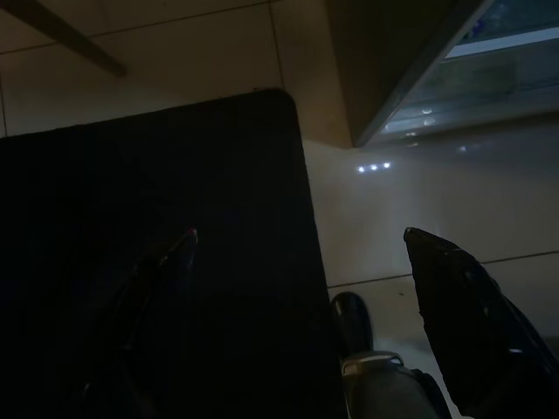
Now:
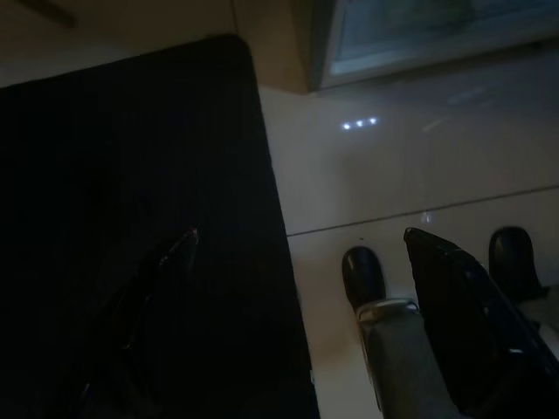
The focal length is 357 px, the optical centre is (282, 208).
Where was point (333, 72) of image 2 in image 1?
[384, 130]
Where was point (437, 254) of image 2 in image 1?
on the gripper
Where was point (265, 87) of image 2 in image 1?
[308, 141]
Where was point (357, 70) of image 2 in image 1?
[406, 130]
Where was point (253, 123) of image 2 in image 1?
[298, 174]
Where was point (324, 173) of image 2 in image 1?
[367, 225]
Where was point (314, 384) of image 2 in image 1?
out of view
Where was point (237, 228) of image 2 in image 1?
[279, 277]
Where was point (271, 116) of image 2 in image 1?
[315, 168]
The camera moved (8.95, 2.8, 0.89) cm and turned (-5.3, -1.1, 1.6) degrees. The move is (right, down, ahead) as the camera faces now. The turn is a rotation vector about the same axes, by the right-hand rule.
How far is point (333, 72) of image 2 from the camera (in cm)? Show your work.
Match in image 1: (384, 130)
Lens distortion: small
Without the rotation = (384, 130) rotated by (5.3, 1.1, -1.6) degrees = (391, 91)
Shift in x = 391 - 333 = 58 px
Pixels from centre = 391 - 282 = 109 px
Depth = (focal length × move right - pixels from centre × move ahead) / shift = (357 × 8.95 - 109 × 0.89) / 58 = (3195.15 - 97.01) / 58 = 3098.14 / 58 = 53.4 cm
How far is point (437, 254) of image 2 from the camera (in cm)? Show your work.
Match in image 1: it moves with the camera, so can't triangulate
Estimated depth ≈ 9.2 cm
